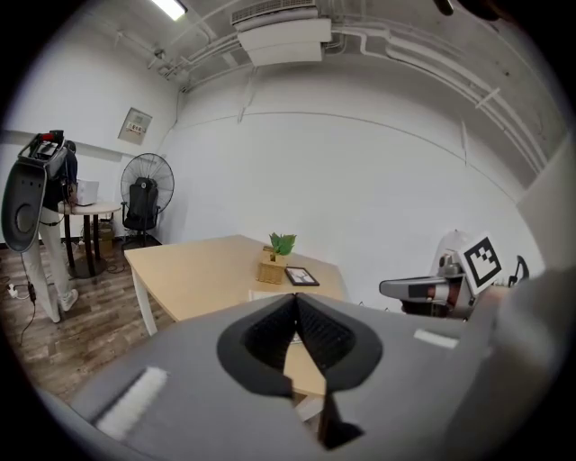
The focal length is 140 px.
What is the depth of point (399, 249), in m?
0.958
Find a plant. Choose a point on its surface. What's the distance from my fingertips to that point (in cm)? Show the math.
Where the fingertips would meet: at (299, 291), depth ≈ 11.0 cm
Plant: at (281, 242), depth ≈ 76.3 cm
Ahead = object depth - fingertip depth = 76.3 - 11.0 = 65.3 cm
Right of the fingertips ≈ -6.0 cm
Down from the fingertips ≈ 2.3 cm
Straight-line distance = √(ahead² + right² + down²) = √(65.3² + (-6.0)² + 2.3²) = 65.6 cm
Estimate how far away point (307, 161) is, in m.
1.130
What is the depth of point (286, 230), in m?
1.211
